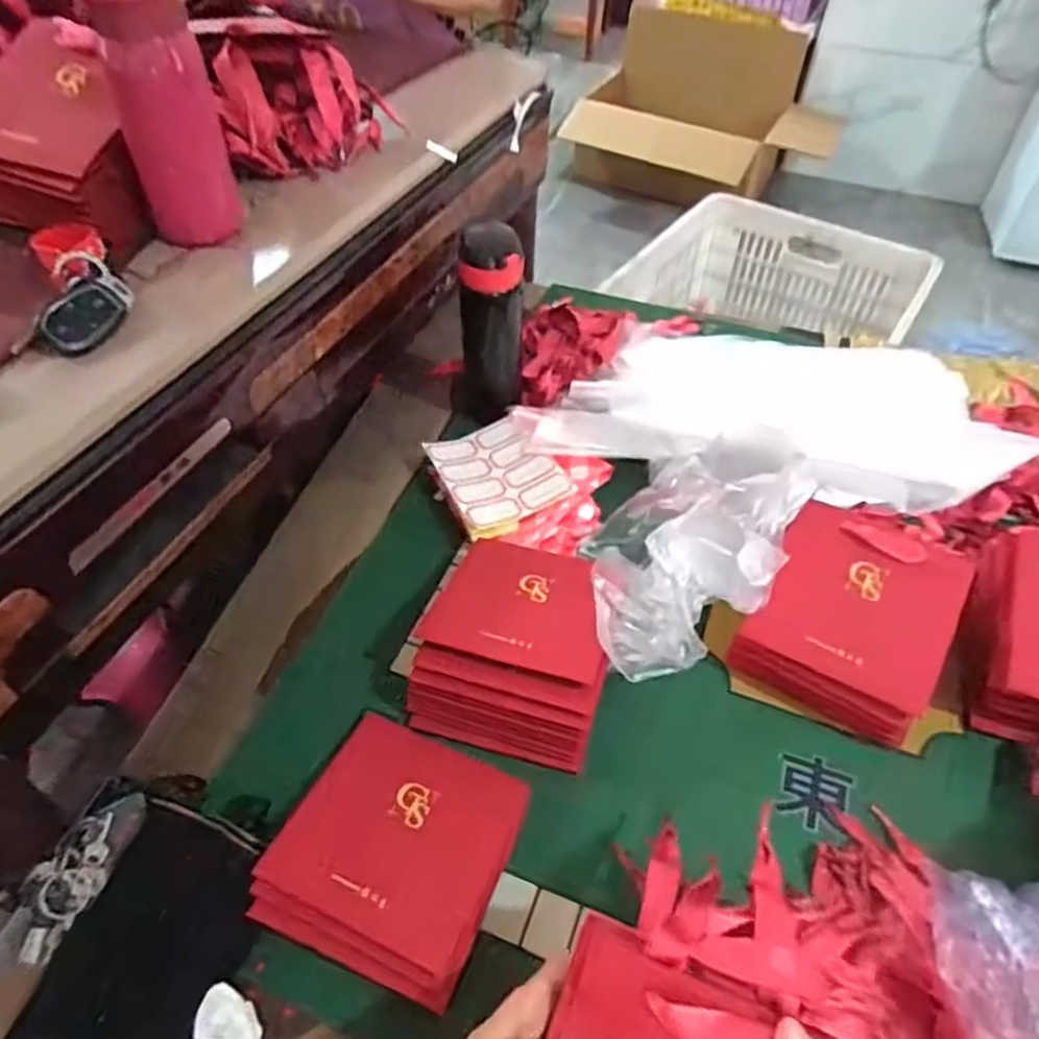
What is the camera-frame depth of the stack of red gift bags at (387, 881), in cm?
50.3
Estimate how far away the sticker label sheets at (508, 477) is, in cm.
73.3
